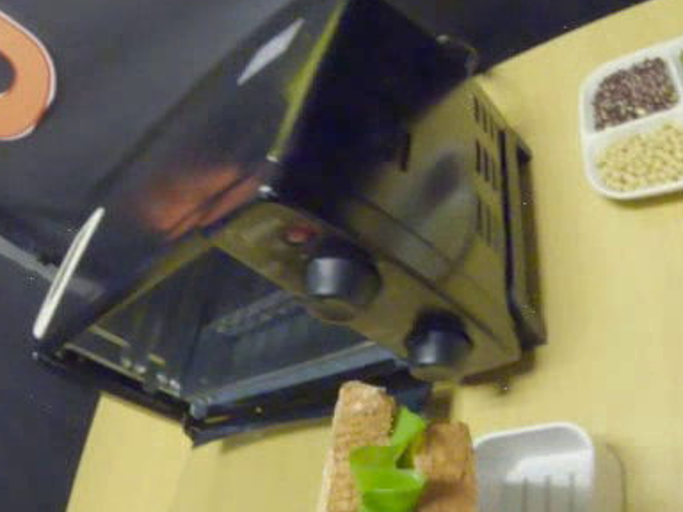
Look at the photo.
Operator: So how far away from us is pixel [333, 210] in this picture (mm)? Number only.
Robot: 218
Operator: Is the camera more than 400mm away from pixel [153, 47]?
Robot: Yes
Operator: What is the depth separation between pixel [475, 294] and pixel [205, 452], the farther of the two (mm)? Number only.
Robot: 244
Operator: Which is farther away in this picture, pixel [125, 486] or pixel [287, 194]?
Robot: pixel [125, 486]
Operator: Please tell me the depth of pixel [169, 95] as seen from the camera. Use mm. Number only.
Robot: 731
